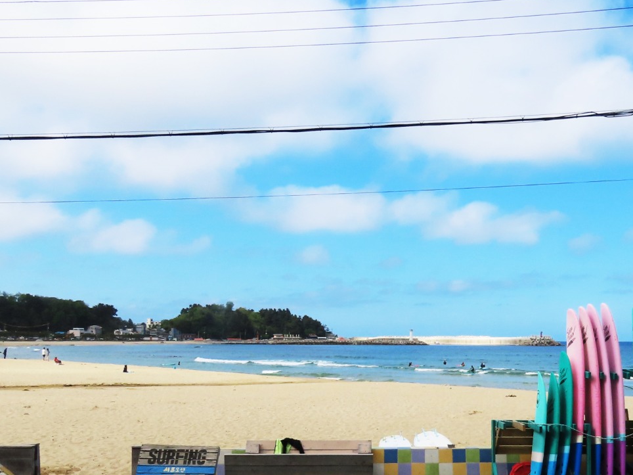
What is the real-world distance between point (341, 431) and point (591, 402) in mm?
12262

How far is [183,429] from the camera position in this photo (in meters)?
18.3

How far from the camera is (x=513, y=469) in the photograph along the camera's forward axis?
7.38m

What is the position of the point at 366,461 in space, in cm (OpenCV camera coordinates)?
(43, 191, 678)

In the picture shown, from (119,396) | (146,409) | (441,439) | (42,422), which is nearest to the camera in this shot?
(441,439)

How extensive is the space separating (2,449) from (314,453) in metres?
3.15

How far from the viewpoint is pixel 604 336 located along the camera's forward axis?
7.07m

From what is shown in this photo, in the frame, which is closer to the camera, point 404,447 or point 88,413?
point 404,447

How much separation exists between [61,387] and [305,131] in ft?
88.3

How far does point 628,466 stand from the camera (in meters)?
7.25

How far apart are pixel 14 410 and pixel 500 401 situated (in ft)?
54.7

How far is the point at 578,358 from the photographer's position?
23.4 feet

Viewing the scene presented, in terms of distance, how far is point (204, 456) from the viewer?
7302 millimetres

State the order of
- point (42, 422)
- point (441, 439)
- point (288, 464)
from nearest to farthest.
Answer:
point (288, 464) < point (441, 439) < point (42, 422)

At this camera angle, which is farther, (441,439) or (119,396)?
(119,396)

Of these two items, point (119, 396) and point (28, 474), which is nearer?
point (28, 474)

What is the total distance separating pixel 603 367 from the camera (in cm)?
704

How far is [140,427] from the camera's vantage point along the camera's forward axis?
1817 cm

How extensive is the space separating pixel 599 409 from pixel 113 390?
27.9 meters

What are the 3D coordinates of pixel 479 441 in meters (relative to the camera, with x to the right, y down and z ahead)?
(3.52, 4.41, 16.89)

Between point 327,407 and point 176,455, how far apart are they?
1885 cm

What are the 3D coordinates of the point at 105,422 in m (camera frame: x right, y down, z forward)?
(-4.84, 4.27, 19.14)

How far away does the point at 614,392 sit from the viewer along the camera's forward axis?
274 inches
